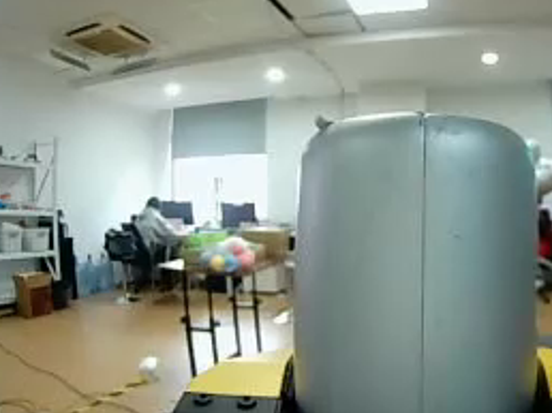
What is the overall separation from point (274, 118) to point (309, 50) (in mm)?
1371

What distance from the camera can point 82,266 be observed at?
5.021m

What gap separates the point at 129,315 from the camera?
13.950 feet

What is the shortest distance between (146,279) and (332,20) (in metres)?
3.567

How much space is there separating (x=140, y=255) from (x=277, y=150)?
2.039 meters

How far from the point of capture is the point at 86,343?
3.282 meters

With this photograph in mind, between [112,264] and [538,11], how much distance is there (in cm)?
533.8

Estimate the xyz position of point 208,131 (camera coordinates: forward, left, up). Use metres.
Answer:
(5.726, 0.886, 0.920)

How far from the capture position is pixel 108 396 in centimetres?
230.5

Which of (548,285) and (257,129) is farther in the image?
(257,129)

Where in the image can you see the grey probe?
[418,360]

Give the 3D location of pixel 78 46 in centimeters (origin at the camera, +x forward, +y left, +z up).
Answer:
(407.0, 209.6, 147.4)

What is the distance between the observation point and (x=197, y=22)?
3.737 meters

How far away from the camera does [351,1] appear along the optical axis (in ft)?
10.537

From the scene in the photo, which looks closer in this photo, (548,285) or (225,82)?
(548,285)

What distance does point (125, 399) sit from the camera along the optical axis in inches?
90.47

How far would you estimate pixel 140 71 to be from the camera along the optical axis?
15.620 ft

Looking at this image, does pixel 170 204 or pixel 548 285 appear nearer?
pixel 548 285
